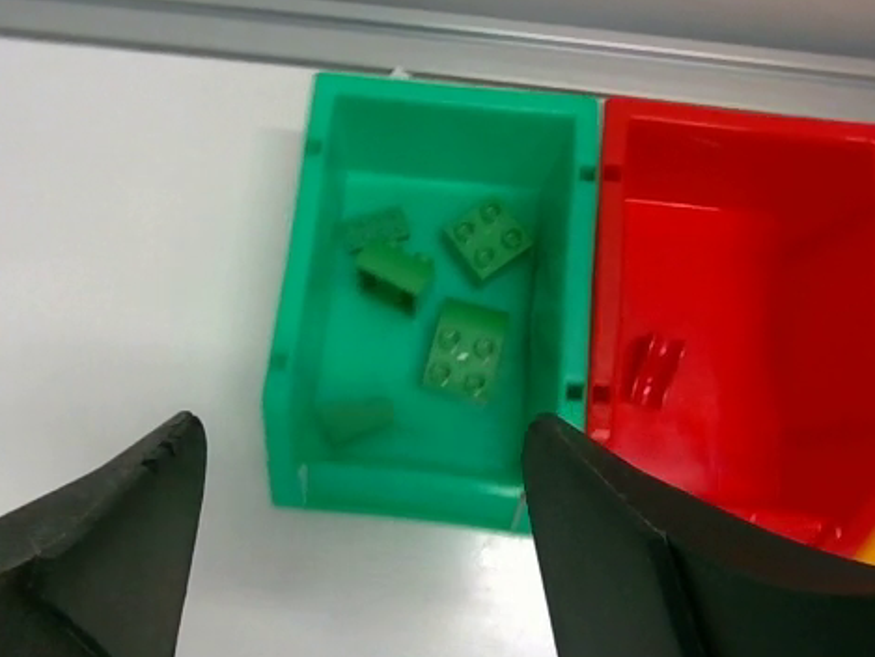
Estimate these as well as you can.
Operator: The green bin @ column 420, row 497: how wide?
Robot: approx. 11.8cm
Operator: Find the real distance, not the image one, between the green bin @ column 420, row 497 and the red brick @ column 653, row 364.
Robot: approx. 12.8cm
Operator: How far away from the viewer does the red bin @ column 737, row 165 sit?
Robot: approx. 32.2cm
